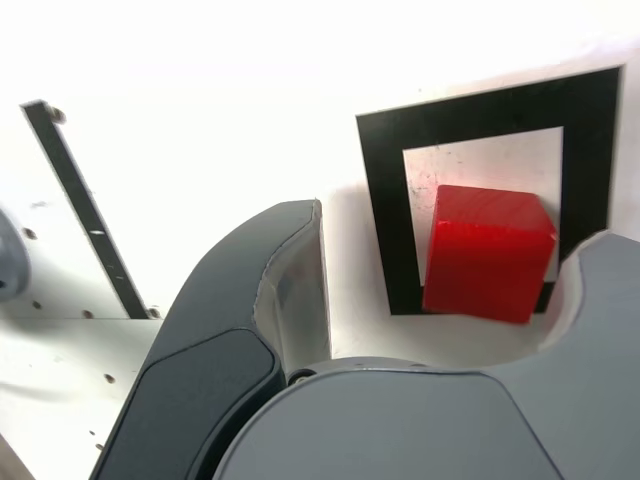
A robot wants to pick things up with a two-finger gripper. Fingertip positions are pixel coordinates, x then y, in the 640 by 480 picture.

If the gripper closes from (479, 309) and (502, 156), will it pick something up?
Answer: Yes

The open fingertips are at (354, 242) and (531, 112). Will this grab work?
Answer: No

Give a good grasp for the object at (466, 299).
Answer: [[404, 231], [558, 249]]

